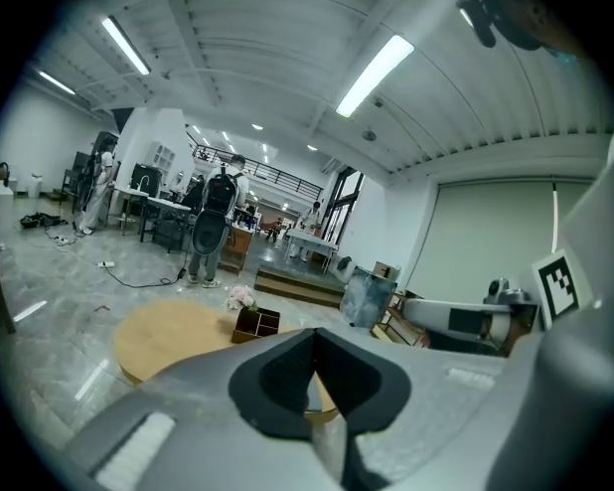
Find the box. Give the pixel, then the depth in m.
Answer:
(255, 321), 0.627 m

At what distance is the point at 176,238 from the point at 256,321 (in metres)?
2.58

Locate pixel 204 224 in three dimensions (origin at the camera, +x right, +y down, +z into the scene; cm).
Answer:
(-111.1, -23.9, 144.3)

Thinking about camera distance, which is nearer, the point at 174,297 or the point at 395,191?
the point at 174,297

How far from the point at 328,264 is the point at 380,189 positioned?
6.925 ft

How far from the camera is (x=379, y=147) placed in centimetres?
206.2

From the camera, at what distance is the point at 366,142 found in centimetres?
207.5

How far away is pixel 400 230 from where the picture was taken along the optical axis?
216.0 cm

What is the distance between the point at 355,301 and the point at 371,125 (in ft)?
8.16

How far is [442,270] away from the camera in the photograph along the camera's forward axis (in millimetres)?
1487

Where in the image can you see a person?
(240, 184)

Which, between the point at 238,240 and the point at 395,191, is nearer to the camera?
the point at 238,240

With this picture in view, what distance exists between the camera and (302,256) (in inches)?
154.72

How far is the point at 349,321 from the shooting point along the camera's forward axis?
193.2 cm

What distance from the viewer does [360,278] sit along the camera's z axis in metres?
2.02

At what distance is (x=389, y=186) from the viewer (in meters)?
2.65

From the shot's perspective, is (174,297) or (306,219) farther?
(306,219)

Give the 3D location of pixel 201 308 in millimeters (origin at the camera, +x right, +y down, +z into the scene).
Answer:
(-543, 318, 641)

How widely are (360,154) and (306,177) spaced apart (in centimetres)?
299.7
